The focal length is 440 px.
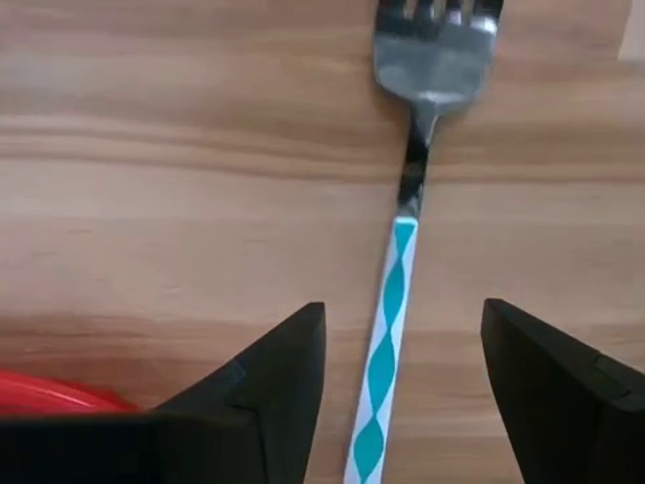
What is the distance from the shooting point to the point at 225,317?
0.144 metres

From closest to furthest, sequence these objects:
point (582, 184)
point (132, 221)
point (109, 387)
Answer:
point (582, 184) → point (132, 221) → point (109, 387)

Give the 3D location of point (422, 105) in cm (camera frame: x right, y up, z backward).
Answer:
(2.5, 3.4, -10.7)

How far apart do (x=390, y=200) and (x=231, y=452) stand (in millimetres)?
83

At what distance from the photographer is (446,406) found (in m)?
0.151

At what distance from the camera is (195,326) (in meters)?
0.147

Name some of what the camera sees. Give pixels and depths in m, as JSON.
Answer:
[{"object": "fork", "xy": [407, 202], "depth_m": 0.119}]

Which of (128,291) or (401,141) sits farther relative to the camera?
(128,291)

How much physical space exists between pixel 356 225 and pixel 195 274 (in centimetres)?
5.3

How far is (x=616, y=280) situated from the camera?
122mm

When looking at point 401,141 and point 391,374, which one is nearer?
point 401,141

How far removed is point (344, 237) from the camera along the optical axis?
12.7cm

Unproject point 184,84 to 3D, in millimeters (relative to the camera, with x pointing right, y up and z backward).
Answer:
(-34, 40, -113)

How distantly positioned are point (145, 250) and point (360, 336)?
0.072m

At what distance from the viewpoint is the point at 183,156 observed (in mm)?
122

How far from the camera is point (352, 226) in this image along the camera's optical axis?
125mm

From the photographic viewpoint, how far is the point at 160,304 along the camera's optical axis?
0.145 m

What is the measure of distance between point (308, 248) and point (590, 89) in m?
0.085
